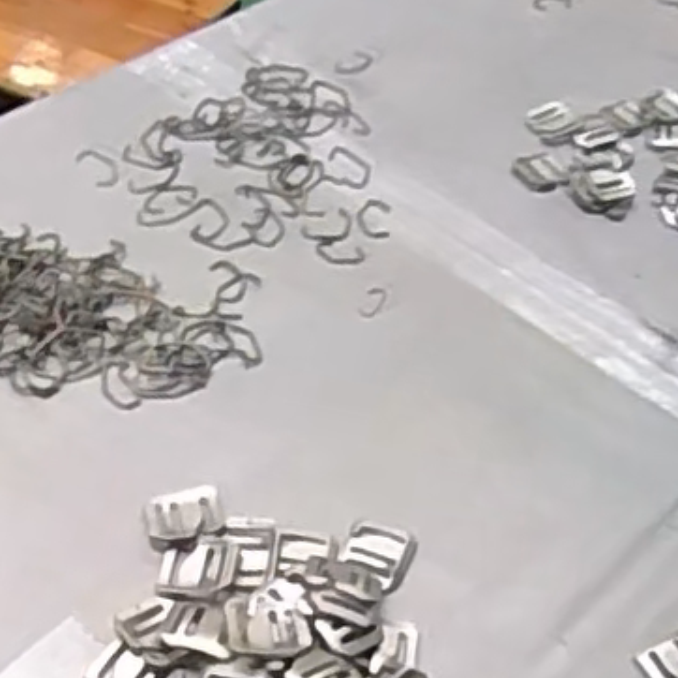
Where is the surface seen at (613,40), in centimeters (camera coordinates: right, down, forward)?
(20.7, -22.4, 87.1)

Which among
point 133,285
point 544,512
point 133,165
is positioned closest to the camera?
point 544,512

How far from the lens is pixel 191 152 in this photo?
2.381ft

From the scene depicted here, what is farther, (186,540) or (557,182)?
(557,182)

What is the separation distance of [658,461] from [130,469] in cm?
26.5

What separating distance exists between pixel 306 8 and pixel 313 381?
39.6 centimetres

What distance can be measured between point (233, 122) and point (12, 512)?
1.103 ft

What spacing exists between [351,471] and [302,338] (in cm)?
9.8

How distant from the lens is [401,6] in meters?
0.898

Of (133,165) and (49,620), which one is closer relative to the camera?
(49,620)

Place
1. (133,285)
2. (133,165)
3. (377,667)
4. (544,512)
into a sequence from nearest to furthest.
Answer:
(377,667) < (544,512) < (133,285) < (133,165)

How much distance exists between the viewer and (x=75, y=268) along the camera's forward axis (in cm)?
63.0

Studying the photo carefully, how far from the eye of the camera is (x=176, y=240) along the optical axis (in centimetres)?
66.6

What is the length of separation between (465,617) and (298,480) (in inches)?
4.10

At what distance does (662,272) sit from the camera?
0.686 metres

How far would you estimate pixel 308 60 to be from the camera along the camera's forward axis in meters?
0.816

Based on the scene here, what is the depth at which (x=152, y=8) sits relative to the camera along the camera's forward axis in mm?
1203

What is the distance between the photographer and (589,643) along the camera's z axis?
0.487 m

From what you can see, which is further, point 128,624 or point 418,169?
point 418,169

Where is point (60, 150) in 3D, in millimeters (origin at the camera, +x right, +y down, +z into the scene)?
(-176, -118, 723)

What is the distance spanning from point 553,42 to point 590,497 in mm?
446

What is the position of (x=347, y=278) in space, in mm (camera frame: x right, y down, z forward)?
(5, -35, 654)

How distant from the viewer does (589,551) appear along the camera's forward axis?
1.708ft
